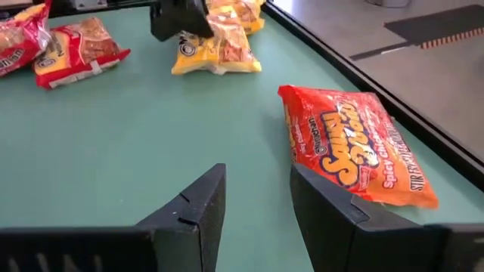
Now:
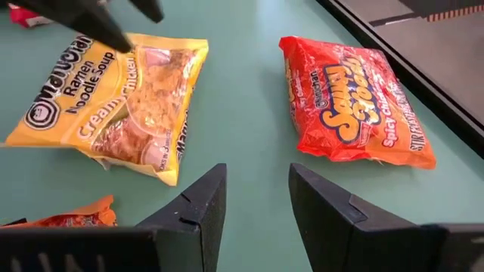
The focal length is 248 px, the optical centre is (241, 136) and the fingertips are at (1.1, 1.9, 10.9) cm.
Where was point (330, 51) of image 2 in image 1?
[325, 98]
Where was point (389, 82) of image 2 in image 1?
[384, 124]
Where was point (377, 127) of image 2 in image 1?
[376, 170]
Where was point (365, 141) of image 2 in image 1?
[366, 184]
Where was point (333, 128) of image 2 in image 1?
[333, 173]
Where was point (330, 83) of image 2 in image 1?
[328, 129]
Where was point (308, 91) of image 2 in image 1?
[308, 137]
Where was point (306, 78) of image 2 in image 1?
[305, 124]
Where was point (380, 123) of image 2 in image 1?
[378, 166]
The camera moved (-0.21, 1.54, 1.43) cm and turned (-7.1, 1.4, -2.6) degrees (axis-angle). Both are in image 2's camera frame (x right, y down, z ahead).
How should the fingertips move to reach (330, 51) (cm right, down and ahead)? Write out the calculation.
In image 1: (325, 98)
Lens distortion: small
With the camera's turn undone = (325, 98) rotated by (7.1, -1.4, 2.6) degrees = (323, 70)
Parallax in y = 70 − 51 = 19 px
Pixels from centre = 70 − 136 = -66 px
Depth = (focal length × move down − pixels from centre × move ahead) / parallax = (248 × 1.54 − (-66) × 1.43) / 19 = (381.92 − (-94.38)) / 19 = 476.3 / 19 = 25.1 cm
Right of the camera = (x − centre x) × depth / focal length = (330 − 241) × 25.1 / 248 = 9.0 cm
Down from the camera = (y − centre y) × depth / focal length = (51 − 136) × 25.1 / 248 = -8.6 cm
From the fingertips = (right, down, depth) − fingertips = (9.0, -8.6, 25.1) − (1.1, 1.9, 10.9) = (7.9, -10.5, 14.2) cm
Between the fingers? no
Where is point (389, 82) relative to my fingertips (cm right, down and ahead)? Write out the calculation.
In image 1: (384, 124)
Lens distortion: small
With the camera's turn undone = (384, 124) rotated by (7.1, -1.4, 2.6) degrees = (379, 100)
Parallax in y = 100 − 82 = 18 px
Pixels from centre = 100 − 136 = -36 px
Depth = (focal length × move down − pixels from centre × move ahead) / parallax = (248 × 1.54 − (-36) × 1.43) / 18 = (381.92 − (-51.48)) / 18 = 433.4 / 18 = 24.1 cm
Right of the camera ≈ 14.6 cm
Down from the camera ≈ -5.3 cm
From the fingertips = (right, down, depth) − fingertips = (14.6, -5.3, 24.1) − (1.1, 1.9, 10.9) = (13.5, -7.2, 13.2) cm
Between the fingers? no
